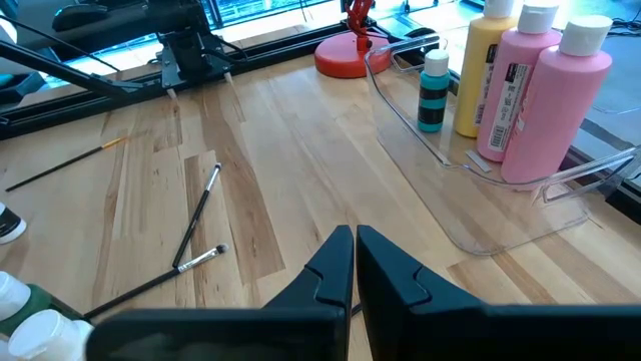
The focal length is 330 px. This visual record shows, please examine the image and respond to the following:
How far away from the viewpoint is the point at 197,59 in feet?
1.951

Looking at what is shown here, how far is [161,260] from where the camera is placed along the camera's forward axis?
337 mm

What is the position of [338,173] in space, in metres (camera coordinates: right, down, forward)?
(0.014, -0.008, 0.398)

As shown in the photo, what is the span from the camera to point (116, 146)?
50.3 centimetres

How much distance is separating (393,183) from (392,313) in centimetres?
31.9

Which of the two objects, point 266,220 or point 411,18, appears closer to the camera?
point 266,220

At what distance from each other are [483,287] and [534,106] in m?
0.163

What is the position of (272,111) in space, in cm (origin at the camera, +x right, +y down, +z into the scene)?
(-8.6, -11.0, 52.0)

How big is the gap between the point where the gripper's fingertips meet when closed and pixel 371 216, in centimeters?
24.1

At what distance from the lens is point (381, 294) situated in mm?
72

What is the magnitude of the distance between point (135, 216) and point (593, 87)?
474 millimetres

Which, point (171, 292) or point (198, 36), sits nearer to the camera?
point (171, 292)

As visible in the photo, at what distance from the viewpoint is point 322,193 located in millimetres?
379

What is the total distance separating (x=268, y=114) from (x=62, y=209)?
0.995 ft

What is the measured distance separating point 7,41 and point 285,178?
49.7cm

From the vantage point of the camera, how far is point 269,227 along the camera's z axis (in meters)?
0.351

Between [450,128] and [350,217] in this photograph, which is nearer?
[350,217]

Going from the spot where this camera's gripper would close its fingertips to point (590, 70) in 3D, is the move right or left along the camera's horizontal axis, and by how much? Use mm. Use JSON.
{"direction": "right", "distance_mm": 188}

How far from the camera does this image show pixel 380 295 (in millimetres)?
73

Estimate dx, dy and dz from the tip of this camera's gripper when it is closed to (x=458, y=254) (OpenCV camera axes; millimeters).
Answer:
(112, 50, 193)

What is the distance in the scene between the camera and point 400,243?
317mm

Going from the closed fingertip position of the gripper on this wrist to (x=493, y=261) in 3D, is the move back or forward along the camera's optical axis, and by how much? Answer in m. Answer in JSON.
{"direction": "forward", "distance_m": 0.182}

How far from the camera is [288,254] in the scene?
1.064 ft

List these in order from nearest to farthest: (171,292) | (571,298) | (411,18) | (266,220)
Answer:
(571,298) → (171,292) → (266,220) → (411,18)

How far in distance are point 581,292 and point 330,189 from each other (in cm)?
25.0

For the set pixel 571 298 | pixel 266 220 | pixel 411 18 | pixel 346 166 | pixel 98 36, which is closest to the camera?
pixel 571 298

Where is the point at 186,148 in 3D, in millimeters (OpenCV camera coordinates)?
(-206, -47, 476)
